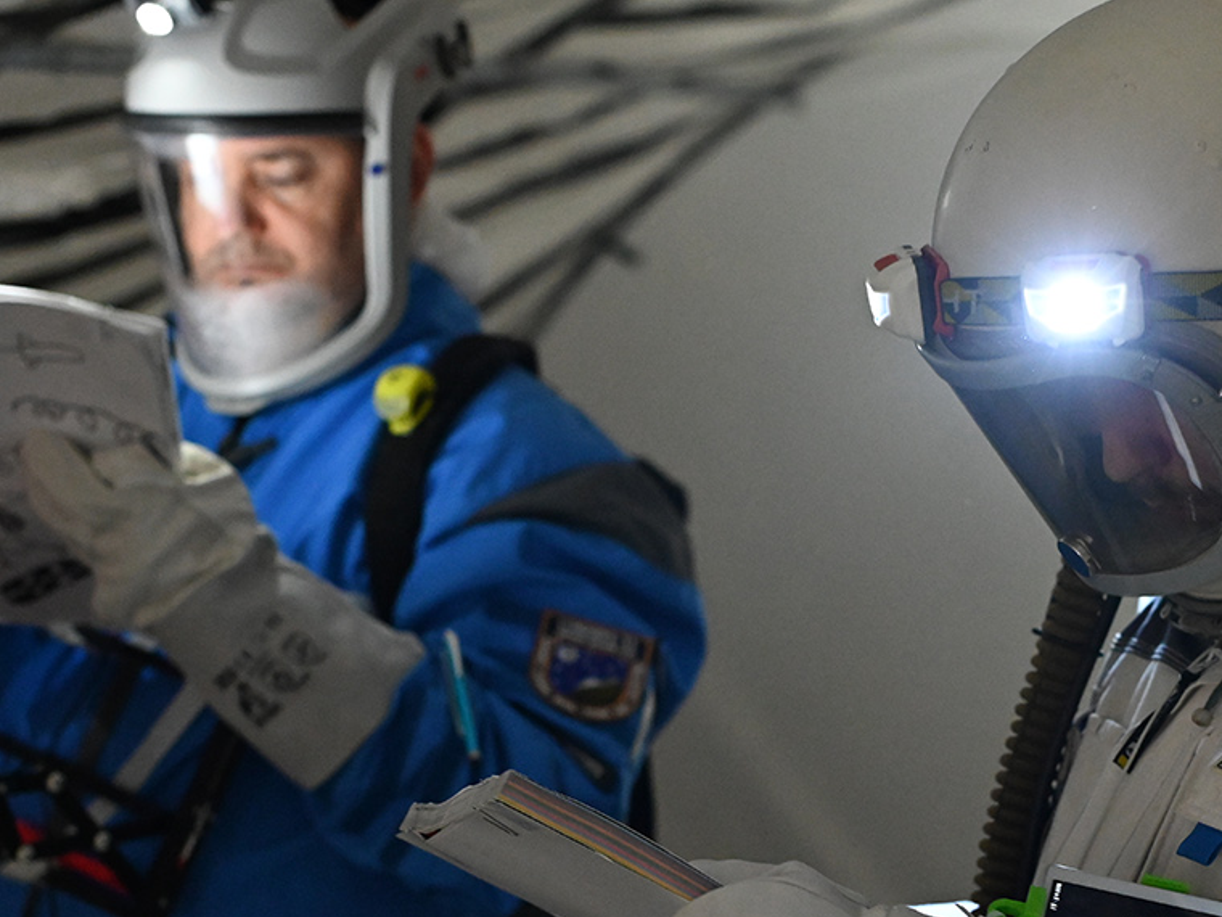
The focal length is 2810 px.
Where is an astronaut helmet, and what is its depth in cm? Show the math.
Location: (1163, 296)
Edge pixels: (1118, 0), (1221, 615)
Span in the image = √((1221 - 1118)² + (615 - 0)²) = 624 px
Actual span ≈ 32.2 cm
Distance from the camera = focal length · actual span / span in the image = 2810 · 32.2 / 624 = 145.0 cm
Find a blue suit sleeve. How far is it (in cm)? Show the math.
Location: (518, 647)
Edge pixels: (438, 890), (587, 420)
Span in the image = √((587 - 438)² + (890 - 420)²) = 493 px
Actual span ≈ 33.5 cm
Distance from the camera = focal length · actual span / span in the image = 2810 · 33.5 / 493 = 190.9 cm
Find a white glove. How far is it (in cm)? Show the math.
Location: (222, 600)
Edge pixels: (34, 431), (370, 731)
Span in the image = √((370 - 34)² + (731 - 431)²) = 450 px
Actual span ≈ 28.3 cm
Distance from the camera = focal length · actual span / span in the image = 2810 · 28.3 / 450 = 176.7 cm
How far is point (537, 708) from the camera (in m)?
1.872
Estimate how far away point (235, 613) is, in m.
1.770
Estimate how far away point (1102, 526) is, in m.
1.493
